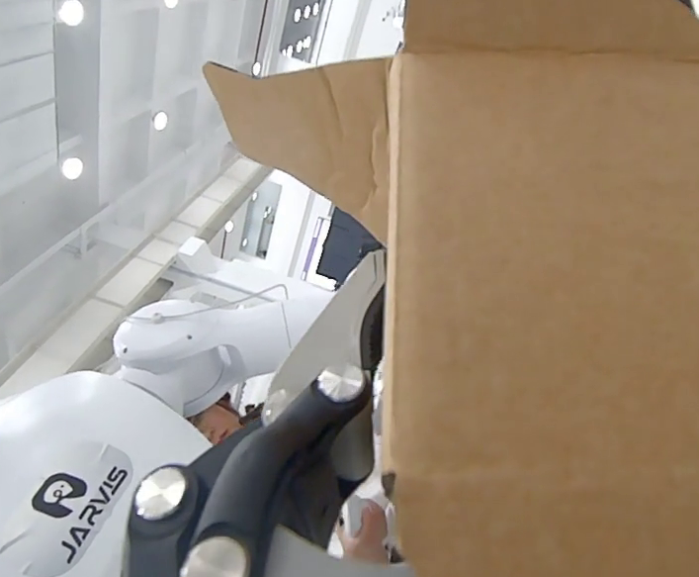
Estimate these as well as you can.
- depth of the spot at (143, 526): 73 mm
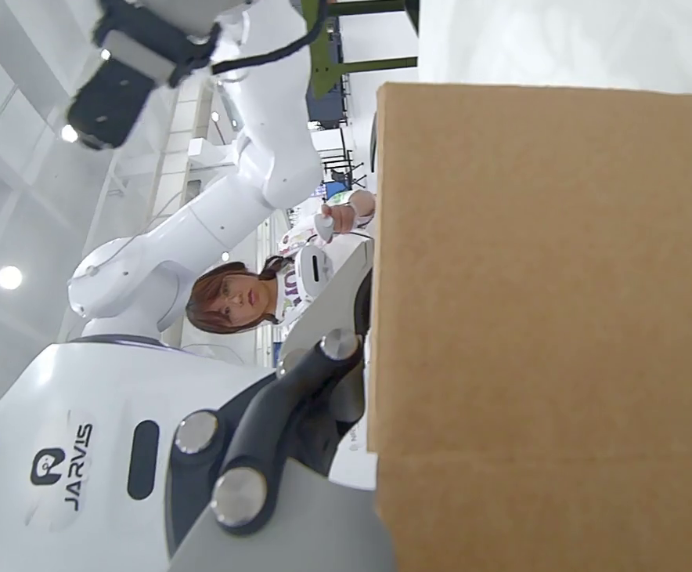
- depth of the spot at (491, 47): 303 mm
